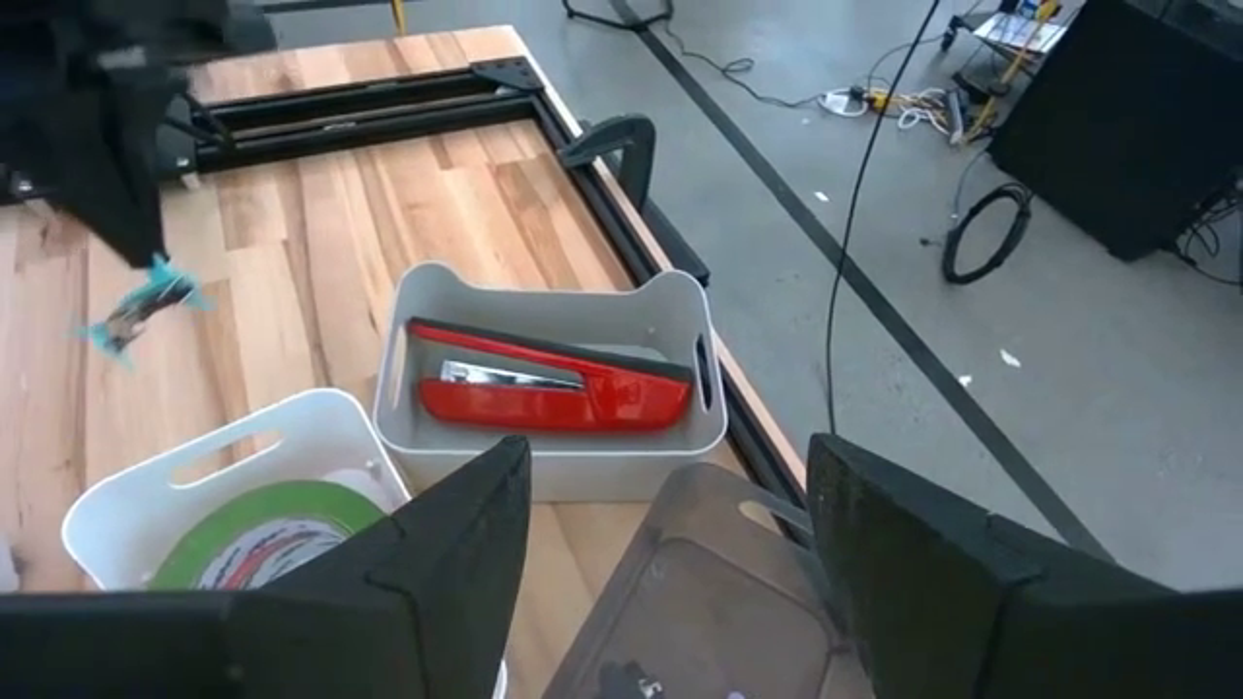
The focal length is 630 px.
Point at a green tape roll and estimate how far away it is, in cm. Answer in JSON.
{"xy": [282, 523], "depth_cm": 32.6}
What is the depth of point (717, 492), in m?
0.354
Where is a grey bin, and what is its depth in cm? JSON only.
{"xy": [649, 321], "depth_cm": 45.0}
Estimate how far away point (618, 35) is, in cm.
246.1
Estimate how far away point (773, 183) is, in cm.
200.2
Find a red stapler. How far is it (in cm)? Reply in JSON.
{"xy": [628, 395], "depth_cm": 40.4}
